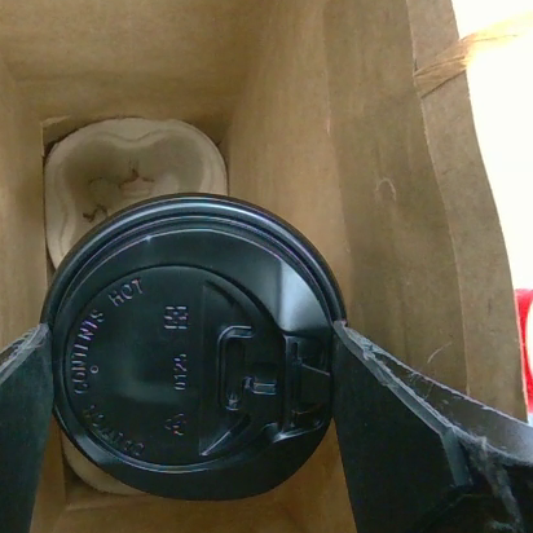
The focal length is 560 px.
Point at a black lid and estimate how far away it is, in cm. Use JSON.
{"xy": [192, 308], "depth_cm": 14.3}
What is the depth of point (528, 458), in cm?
6.4
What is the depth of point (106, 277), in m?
0.143
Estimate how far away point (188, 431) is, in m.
0.150
